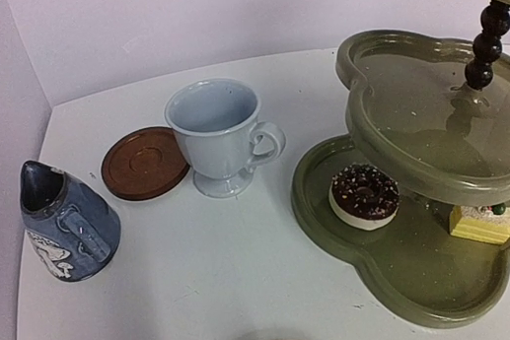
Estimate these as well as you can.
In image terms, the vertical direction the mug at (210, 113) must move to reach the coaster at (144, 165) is down.
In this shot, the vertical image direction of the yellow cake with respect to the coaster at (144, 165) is down.
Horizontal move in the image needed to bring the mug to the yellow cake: right.
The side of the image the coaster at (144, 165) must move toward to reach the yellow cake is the right.
